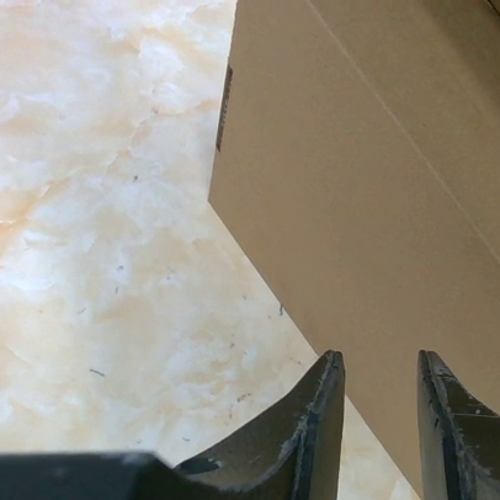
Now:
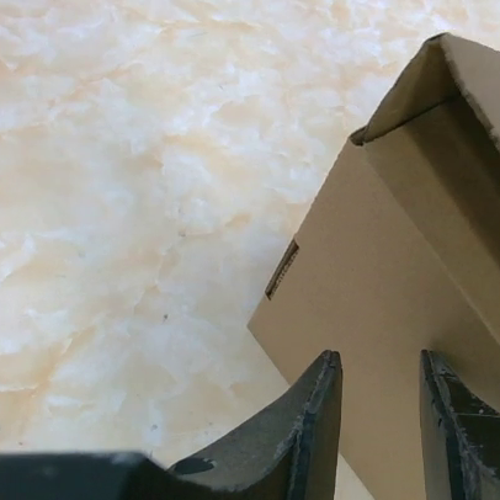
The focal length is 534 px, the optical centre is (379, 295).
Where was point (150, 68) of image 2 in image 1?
out of view
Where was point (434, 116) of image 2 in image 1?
out of view
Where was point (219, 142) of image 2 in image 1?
[193, 38]
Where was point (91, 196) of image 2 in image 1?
[73, 70]
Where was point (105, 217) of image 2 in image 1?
[84, 89]
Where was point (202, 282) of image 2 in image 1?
[171, 152]
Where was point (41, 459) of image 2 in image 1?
on the gripper
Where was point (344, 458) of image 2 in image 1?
[294, 315]
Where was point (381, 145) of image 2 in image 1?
out of view
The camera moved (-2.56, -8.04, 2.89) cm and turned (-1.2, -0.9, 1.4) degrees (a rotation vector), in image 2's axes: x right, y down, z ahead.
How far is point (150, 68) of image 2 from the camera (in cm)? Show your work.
Same point in image 1: out of view, so can't triangulate
Depth ≈ 30.9 cm
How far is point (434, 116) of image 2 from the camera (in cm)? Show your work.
Same point in image 1: out of view, so can't triangulate
Depth ≈ 13.1 cm
